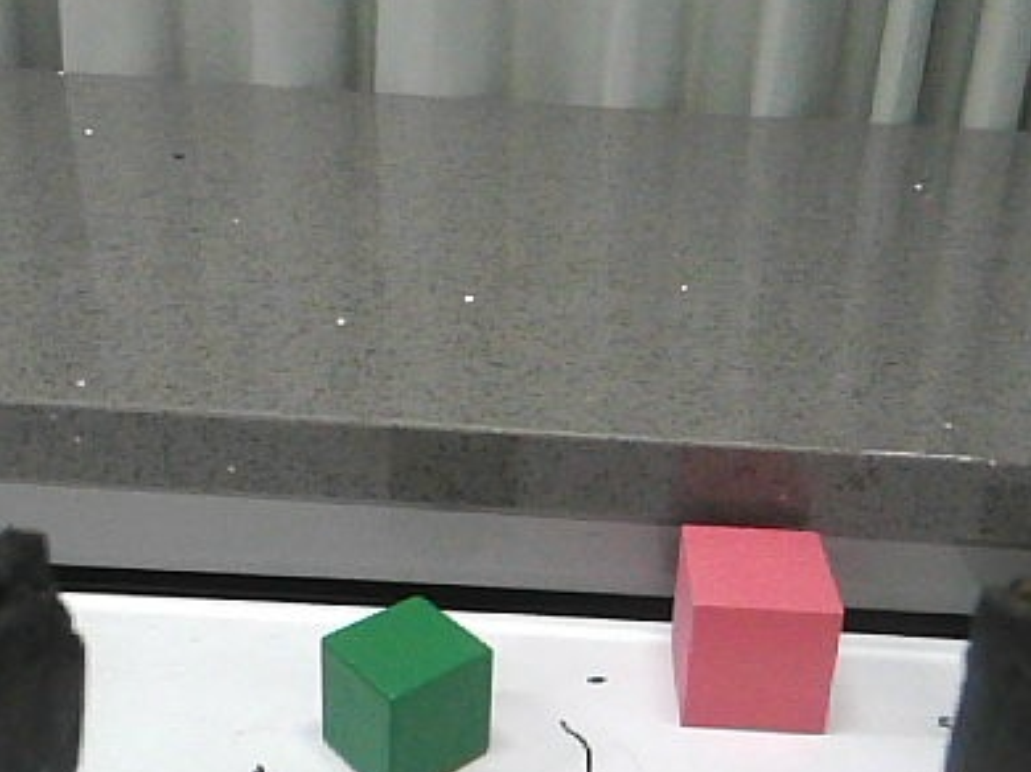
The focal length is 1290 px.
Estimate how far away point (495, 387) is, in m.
0.601
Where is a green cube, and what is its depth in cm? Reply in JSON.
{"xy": [405, 675], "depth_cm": 47.6}
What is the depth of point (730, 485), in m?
0.571
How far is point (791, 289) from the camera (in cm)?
74.5
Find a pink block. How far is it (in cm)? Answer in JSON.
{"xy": [760, 609], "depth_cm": 51.0}
